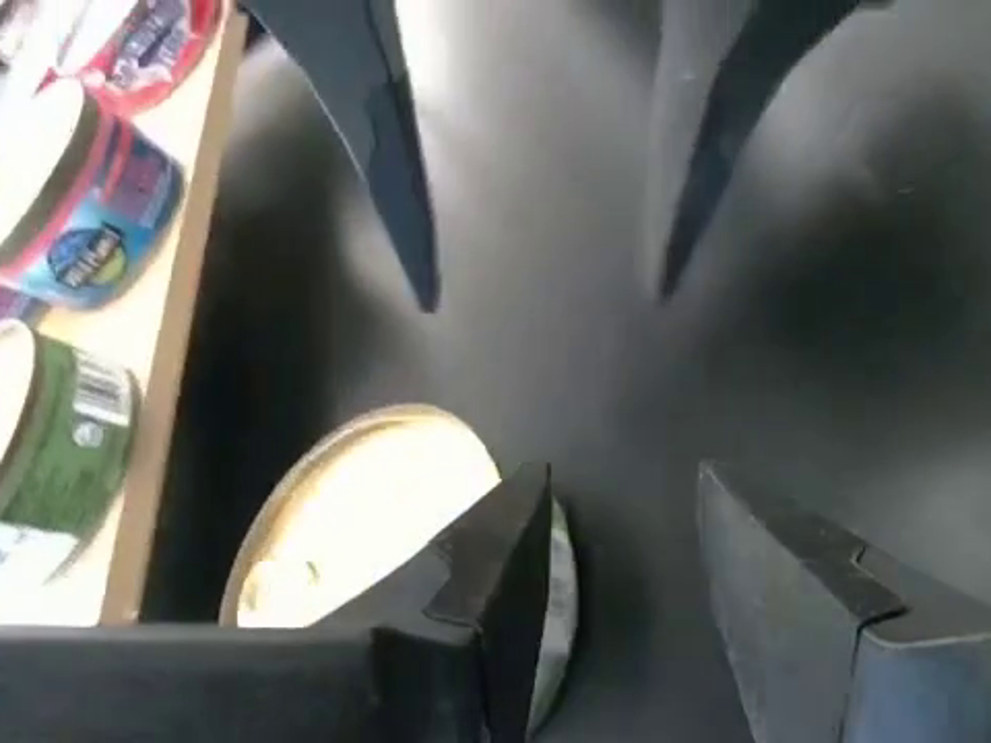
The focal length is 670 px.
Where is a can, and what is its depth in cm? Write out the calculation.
Location: (79, 184)
Edges: (5, 286), (129, 123)
Apparent span = sqrt((129 - 5)^2 + (286 - 123)^2) = 205 px
True span: about 7.5 cm
Distance = focal length * true span / apparent span = 670 * 7.5 / 205 = 24.5 cm
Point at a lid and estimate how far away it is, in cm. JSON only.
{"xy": [11, 176], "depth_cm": 24.4}
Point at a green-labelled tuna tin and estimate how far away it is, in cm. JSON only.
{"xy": [19, 444], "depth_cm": 18.4}
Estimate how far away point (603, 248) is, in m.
0.198
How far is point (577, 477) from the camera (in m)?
0.174
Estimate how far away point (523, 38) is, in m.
0.260
